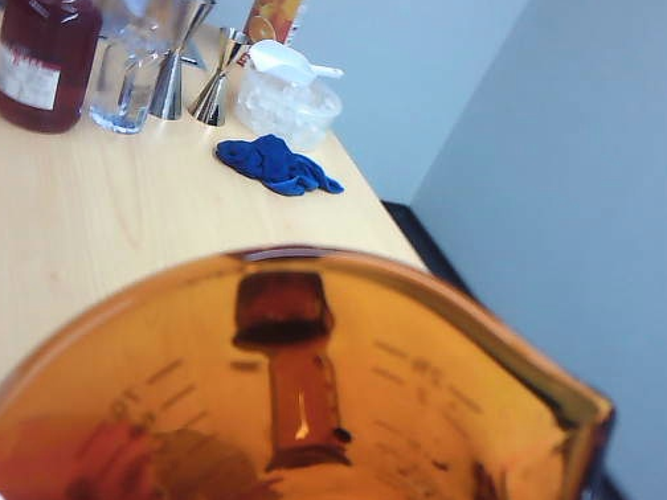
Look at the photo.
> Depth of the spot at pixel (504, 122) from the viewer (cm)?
217.5 centimeters
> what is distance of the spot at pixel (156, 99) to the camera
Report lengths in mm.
814 millimeters
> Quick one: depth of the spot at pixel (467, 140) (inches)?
92.6 inches
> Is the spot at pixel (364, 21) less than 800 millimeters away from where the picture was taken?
no
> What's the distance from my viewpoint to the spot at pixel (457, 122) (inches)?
95.0 inches
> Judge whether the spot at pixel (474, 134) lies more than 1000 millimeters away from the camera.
yes
